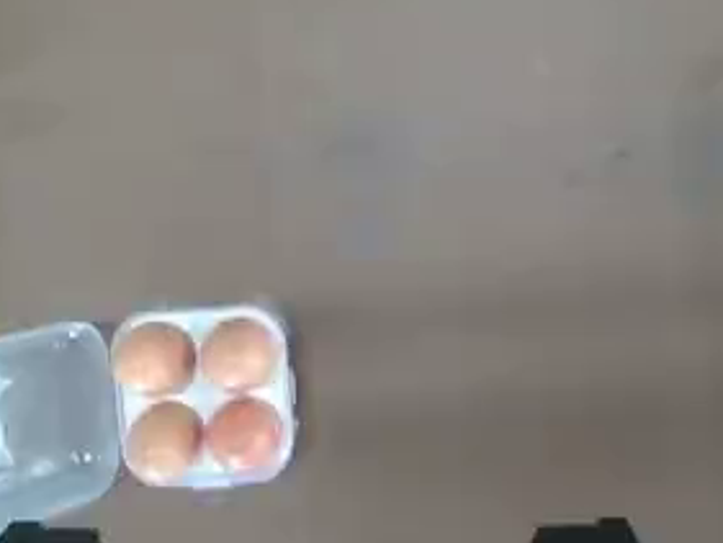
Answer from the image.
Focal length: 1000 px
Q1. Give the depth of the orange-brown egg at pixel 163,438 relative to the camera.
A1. 55.8 cm

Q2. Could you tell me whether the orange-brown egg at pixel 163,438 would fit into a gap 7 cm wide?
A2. Yes

